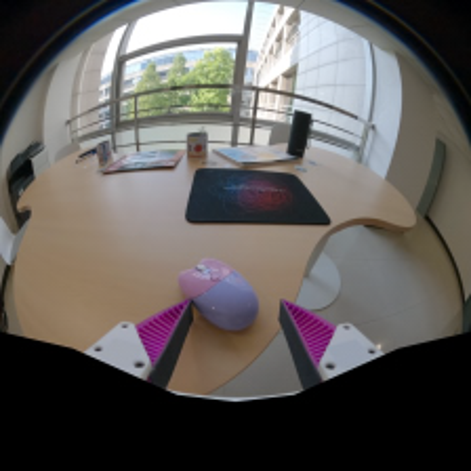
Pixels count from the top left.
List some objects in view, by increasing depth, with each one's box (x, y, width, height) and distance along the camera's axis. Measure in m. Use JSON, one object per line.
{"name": "pink and purple mouse", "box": [179, 259, 80, 71], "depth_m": 0.169}
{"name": "black mouse pad", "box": [185, 168, 145, 57], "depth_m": 0.388}
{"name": "small can", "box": [187, 132, 21, 26], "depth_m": 0.522}
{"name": "magazine", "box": [103, 149, 82, 26], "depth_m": 0.547}
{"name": "small can", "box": [97, 141, 14, 27], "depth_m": 0.561}
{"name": "magazine", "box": [214, 145, 85, 21], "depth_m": 0.631}
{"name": "black speaker", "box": [288, 111, 23, 47], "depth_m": 0.642}

